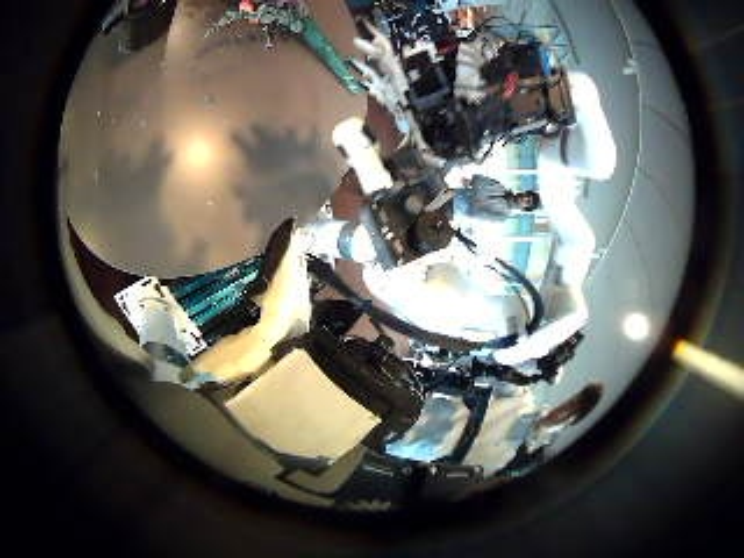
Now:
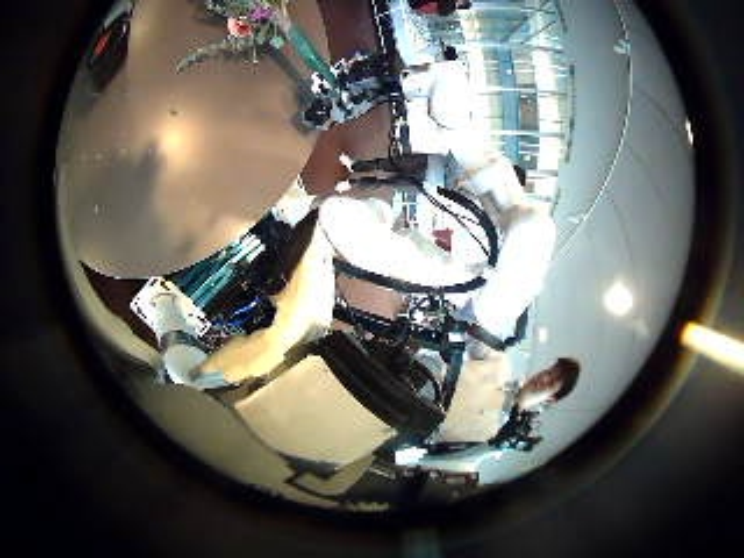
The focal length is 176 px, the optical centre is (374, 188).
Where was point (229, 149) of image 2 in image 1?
[260, 156]
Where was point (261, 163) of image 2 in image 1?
[292, 178]
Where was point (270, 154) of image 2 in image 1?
[303, 170]
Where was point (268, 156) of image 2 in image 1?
[300, 172]
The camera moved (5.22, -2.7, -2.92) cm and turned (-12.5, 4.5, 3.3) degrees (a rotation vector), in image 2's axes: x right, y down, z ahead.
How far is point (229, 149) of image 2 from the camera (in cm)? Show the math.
Match in image 1: (260, 156)
Lens distortion: too large to triangulate
Estimated depth ≈ 27.4 cm
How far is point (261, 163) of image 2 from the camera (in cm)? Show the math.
Match in image 1: (292, 178)
Lens distortion: too large to triangulate
Estimated depth ≈ 34.3 cm
